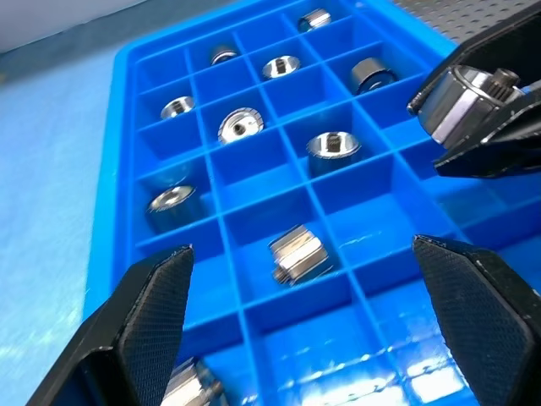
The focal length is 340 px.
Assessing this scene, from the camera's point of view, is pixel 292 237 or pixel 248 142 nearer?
pixel 292 237

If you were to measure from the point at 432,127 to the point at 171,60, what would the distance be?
267 millimetres

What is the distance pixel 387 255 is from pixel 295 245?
43 millimetres

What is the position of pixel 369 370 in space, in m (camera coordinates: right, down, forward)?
(0.046, 0.075, 0.152)

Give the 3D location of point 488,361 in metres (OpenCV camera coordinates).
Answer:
(0.047, 0.033, 0.071)

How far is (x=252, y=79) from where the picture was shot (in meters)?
0.282

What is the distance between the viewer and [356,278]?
6.14 inches

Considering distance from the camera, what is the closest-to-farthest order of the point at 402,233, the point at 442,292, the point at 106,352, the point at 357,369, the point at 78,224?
the point at 106,352
the point at 442,292
the point at 357,369
the point at 402,233
the point at 78,224

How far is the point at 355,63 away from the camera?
0.256 meters

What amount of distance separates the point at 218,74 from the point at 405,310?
9.15 inches

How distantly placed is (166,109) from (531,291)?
10.62 inches

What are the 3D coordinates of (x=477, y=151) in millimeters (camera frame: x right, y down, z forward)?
(68, -18, 107)

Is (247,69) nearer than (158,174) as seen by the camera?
No

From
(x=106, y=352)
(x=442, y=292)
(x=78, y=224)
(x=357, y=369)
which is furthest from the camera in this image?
(x=78, y=224)

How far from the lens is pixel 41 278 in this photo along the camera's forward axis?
241 millimetres

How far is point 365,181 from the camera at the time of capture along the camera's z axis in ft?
0.633

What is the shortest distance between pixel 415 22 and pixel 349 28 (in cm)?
6.8

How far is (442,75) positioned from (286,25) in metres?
0.226

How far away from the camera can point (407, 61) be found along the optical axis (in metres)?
0.228

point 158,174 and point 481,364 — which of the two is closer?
point 481,364

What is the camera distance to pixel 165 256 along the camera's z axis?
8.9 centimetres

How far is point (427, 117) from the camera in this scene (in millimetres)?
129

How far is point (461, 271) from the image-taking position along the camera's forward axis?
0.260 ft
